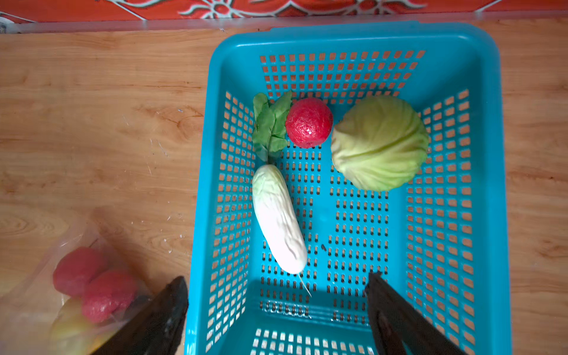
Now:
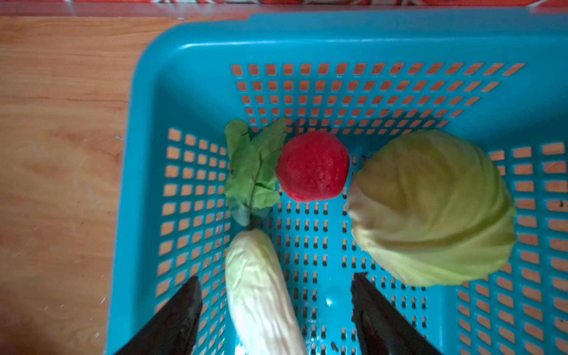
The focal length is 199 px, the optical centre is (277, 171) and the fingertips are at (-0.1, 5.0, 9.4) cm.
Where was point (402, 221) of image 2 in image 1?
[355, 140]
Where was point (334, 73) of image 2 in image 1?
[319, 59]
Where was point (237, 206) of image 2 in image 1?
[260, 148]
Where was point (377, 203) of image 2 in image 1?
[343, 134]
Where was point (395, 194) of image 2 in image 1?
[352, 127]
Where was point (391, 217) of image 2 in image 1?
[350, 140]
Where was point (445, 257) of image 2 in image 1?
[379, 160]
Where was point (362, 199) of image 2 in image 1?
[336, 135]
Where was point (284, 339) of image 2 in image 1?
[288, 225]
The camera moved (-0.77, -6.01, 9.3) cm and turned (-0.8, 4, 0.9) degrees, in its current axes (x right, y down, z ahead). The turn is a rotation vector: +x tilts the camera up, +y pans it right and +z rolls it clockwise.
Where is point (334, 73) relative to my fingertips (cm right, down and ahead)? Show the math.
In image 1: (319, 59)
Lens distortion: small
With the camera's turn undone = (319, 59) rotated by (0.8, -4, -0.9) degrees = (303, 56)
Parallax in x = 303 − 334 = -31 px
Pixels from centre = 303 − 277 = 26 px
Depth = (focal length × move right − pixels from centre × move ahead) ÷ parallax = (199 × (-0.77) − 26 × 9.3) ÷ (-31) = (-153.23 − 241.8) ÷ (-31) = -395.03 ÷ (-31) = 12.7 cm
Right of the camera ≈ 3.7 cm
Down from the camera ≈ -5.8 cm
Offset = (right, down, depth) − fingertips = (3.7, -5.8, 12.7) − (-0.1, 5.0, 9.4) = (3.8, -10.8, 3.3) cm
Between the fingers? no
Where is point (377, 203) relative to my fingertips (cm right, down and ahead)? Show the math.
In image 1: (343, 134)
Lens distortion: small
With the camera's turn undone = (343, 134) rotated by (0.8, -4, -0.9) degrees = (327, 131)
Parallax in y = 131 − 203 = -72 px
Pixels from centre = 131 − 171 = -40 px
Depth = (focal length × move down − pixels from centre × move ahead) ÷ parallax = (199 × (-6.01) − (-40) × 9.3) ÷ (-72) = (-1195.99 − (-372)) ÷ (-72) = -823.99 ÷ (-72) = 11.4 cm
Right of the camera = (x − centre x) × depth ÷ focal length = (377 − 277) × 11.4 ÷ 199 = 5.7 cm
Down from the camera = (y − centre y) × depth ÷ focal length = (203 − 171) × 11.4 ÷ 199 = 1.8 cm
Offset = (right, down, depth) − fingertips = (5.7, 1.8, 11.4) − (-0.1, 5.0, 9.4) = (5.8, -3.2, 2.0) cm
Between the fingers? no
